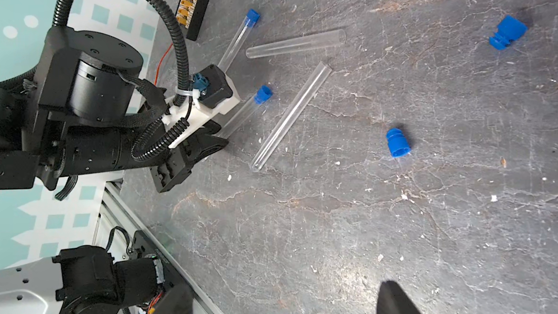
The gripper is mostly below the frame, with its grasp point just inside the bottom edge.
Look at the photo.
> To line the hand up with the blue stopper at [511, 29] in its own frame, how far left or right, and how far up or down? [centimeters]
16.3 centimeters to the right, 4.5 centimeters up
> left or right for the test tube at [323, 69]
right
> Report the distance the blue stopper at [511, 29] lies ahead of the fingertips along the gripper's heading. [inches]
about 6.8 inches
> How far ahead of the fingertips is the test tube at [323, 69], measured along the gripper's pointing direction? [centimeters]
about 27.8 centimeters
